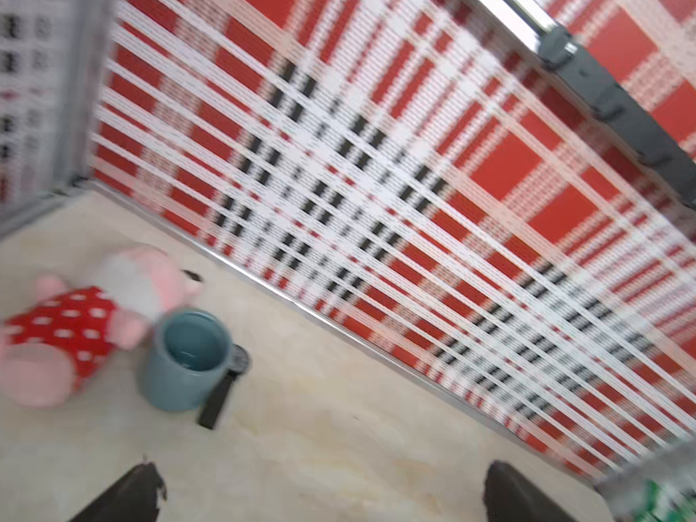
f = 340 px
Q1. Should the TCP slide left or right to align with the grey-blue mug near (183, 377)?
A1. left

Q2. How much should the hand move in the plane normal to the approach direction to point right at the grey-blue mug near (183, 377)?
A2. left: 12.4 centimetres, down: 12.1 centimetres

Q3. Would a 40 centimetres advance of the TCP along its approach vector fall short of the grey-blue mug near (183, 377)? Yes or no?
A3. no

